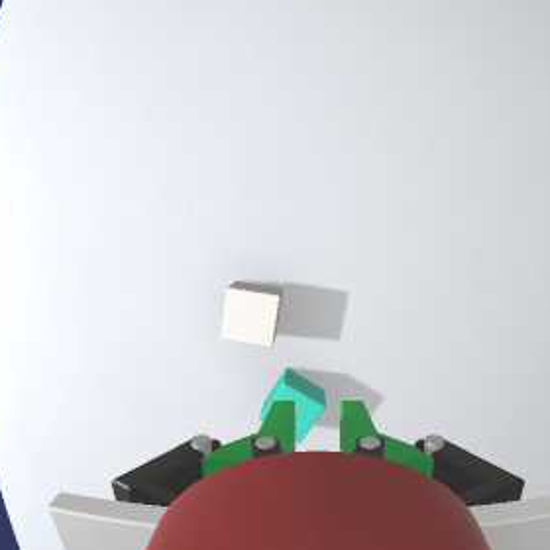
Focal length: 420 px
For alignment with the block near x=252, y=313, would you move the gripper left or right?
Answer:
left
How much lateral travel brings the tool tip in line with the cube near x=305, y=401? Measure in metres.
Answer:
left: 0.009 metres
How far forward must the end effector still travel before its fingertips draw level with the cube near x=305, y=401? Measure in metres.
Answer:
0.146 metres
Relative to the gripper's current aim, how far over and up or down is point x=499, y=57? Measure in metres.
Answer:
right: 0.139 metres, then up: 0.194 metres
Where does point x=293, y=215 sit laterally compared with the fingertips? Measure in metres.
Answer:
left: 0.017 metres
Exercise: find the lateral displacement from the fingertips to point x=462, y=444. Measure in metres.
Answer:
right: 0.119 metres
